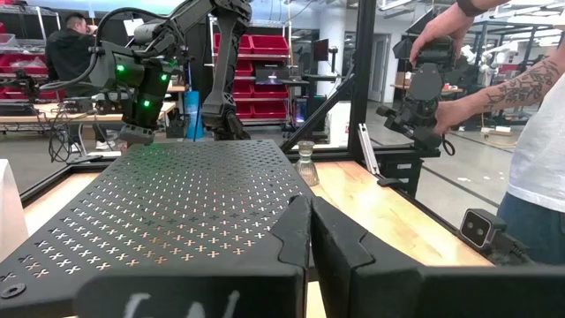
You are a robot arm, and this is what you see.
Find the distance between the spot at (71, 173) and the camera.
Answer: 0.702 meters
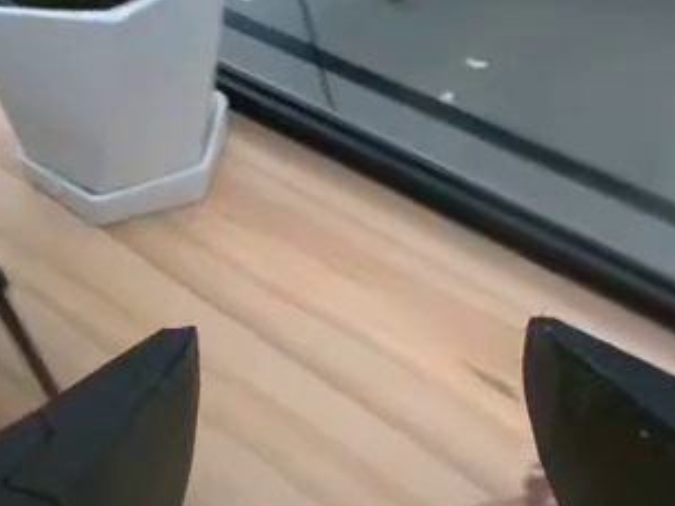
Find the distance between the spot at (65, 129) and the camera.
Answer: 0.375 meters
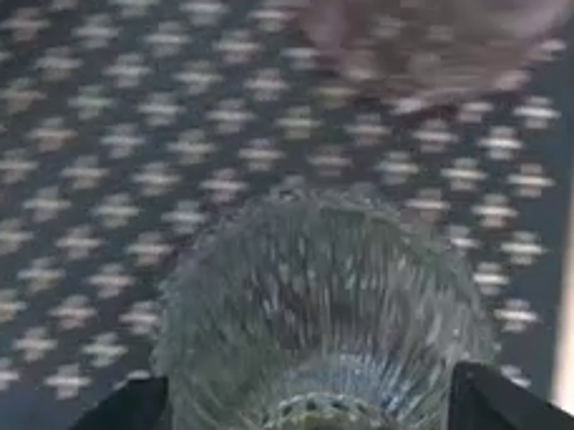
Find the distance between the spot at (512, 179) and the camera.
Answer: 0.198 meters
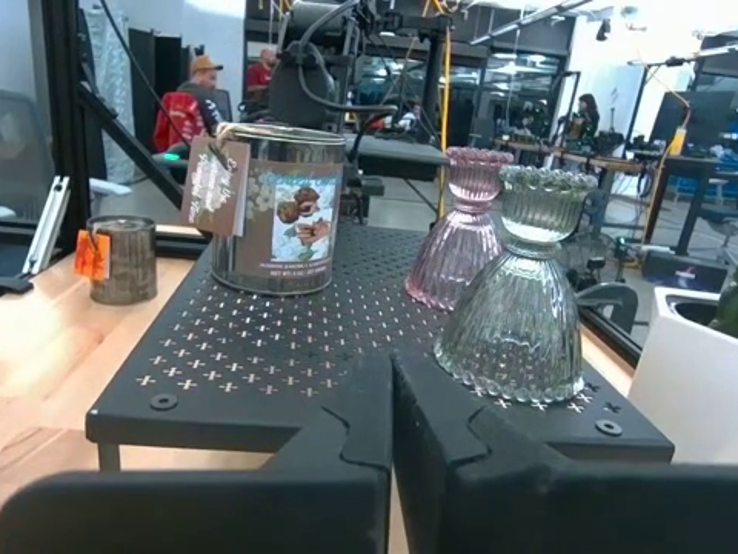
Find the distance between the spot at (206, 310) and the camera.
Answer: 0.258 meters
